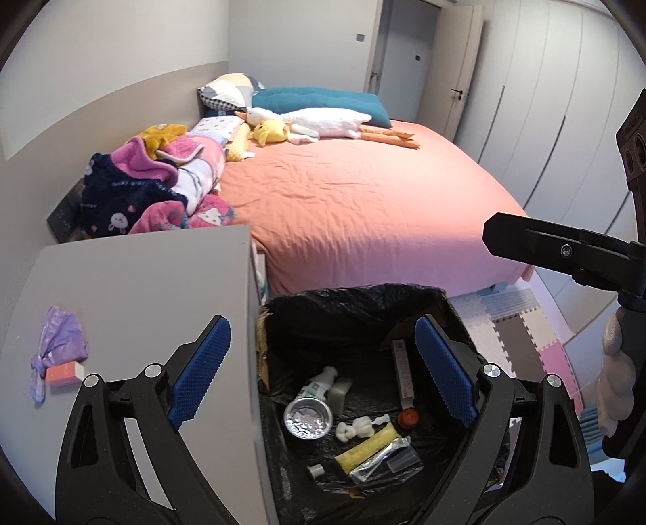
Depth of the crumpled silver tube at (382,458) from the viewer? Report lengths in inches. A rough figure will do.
14

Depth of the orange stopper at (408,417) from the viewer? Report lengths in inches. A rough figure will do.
16

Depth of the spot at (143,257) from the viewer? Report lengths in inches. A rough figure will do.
12

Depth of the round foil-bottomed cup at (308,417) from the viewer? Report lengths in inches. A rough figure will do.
15

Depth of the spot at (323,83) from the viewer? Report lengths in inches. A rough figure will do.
90

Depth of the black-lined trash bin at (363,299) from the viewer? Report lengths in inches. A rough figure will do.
16

